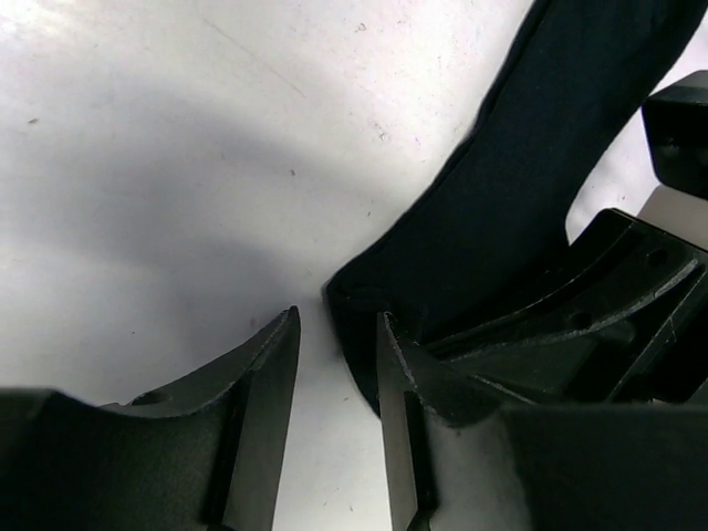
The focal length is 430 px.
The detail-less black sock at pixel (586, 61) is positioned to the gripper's right.
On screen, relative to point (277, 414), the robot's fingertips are higher.
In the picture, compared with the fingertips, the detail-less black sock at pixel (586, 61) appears higher.
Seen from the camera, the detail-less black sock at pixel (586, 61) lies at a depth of 188 mm.
